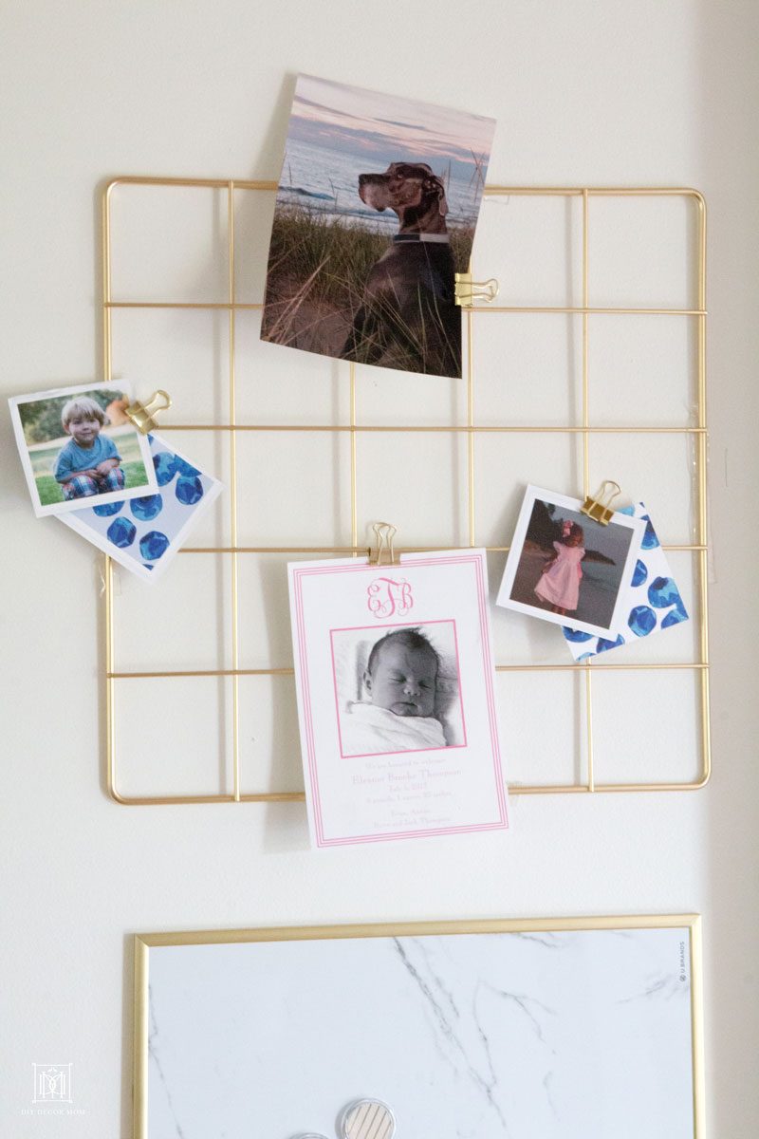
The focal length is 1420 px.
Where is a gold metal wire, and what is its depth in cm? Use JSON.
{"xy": [470, 482], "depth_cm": 92.9}
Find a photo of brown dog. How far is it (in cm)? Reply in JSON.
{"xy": [375, 228], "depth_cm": 89.3}
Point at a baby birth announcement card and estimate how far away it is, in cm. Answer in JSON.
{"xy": [398, 699], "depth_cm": 91.2}
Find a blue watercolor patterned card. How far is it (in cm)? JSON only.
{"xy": [150, 514], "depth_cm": 90.5}
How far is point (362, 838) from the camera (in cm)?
90.4
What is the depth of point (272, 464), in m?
0.922
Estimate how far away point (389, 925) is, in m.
0.917
